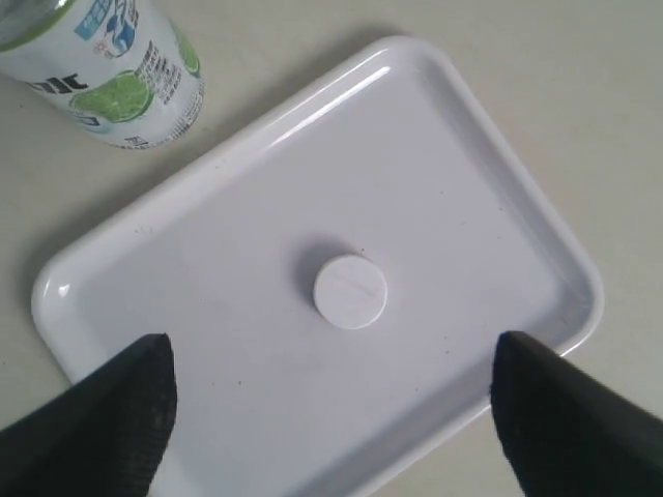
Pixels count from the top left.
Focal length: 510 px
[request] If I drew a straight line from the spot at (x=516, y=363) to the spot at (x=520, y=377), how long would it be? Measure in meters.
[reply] 0.003
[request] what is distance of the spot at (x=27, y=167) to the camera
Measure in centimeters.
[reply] 28.4
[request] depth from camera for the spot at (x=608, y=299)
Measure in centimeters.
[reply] 28.5
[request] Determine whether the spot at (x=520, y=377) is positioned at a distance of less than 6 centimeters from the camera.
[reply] No
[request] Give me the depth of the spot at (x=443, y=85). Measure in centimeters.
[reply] 28.3
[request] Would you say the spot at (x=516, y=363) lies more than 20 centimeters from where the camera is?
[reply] No
